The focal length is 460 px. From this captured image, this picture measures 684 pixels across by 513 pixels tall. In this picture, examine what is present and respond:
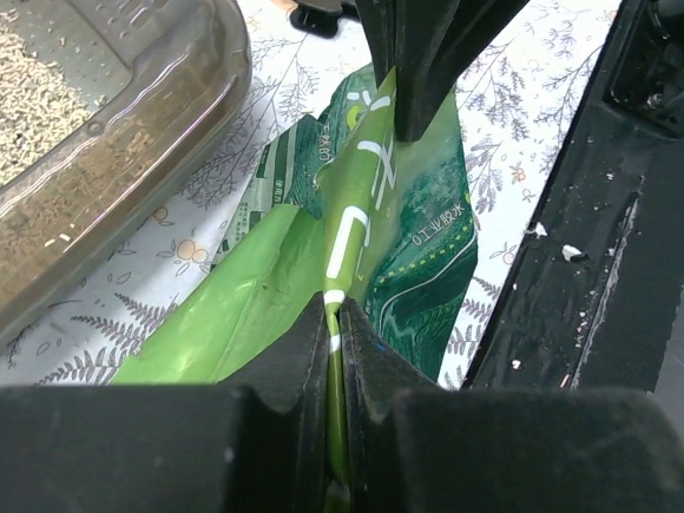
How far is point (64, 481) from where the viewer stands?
0.030 metres

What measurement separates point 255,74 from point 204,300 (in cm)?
21.4

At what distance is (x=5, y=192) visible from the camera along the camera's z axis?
19.2cm

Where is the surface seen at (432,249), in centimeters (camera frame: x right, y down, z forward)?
(3.8, -0.3, 19.5)

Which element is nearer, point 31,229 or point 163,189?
point 31,229

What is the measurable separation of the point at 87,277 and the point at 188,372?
0.172 meters

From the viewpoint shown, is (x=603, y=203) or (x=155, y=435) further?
(x=603, y=203)

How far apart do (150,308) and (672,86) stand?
0.427 m

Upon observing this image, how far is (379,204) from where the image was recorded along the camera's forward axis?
0.150m

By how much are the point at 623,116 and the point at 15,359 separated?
1.502ft

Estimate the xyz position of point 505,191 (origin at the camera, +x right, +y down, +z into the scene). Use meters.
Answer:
(0.118, -0.047, 0.332)

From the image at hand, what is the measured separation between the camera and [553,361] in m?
0.312

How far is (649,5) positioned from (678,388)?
1.005 feet

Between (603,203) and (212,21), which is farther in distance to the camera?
(603,203)

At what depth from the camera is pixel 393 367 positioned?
0.089 m

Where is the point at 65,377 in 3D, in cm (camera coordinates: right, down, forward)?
(-16.2, 7.1, 26.9)

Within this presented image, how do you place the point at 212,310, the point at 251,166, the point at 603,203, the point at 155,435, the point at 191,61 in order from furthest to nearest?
the point at 603,203
the point at 251,166
the point at 191,61
the point at 212,310
the point at 155,435

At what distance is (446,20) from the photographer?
12.0 cm

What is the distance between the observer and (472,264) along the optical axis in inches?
8.17

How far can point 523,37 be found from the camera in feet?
1.191

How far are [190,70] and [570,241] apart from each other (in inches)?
10.83

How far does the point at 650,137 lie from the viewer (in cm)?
36.0

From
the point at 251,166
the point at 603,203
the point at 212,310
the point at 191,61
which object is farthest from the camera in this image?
the point at 603,203
